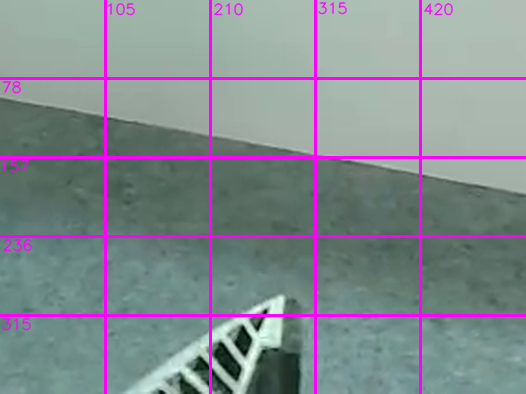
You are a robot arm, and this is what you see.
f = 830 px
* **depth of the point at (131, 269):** 50.0 centimetres
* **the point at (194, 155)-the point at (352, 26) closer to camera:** The point at (352, 26)
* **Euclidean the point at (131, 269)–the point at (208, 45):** 14.6 centimetres
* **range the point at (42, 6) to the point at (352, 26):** 20.0 centimetres
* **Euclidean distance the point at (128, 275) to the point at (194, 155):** 10.6 centimetres
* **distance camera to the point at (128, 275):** 49.7 centimetres
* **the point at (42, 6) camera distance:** 54.2 centimetres
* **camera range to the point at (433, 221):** 52.2 centimetres
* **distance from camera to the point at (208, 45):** 52.5 centimetres
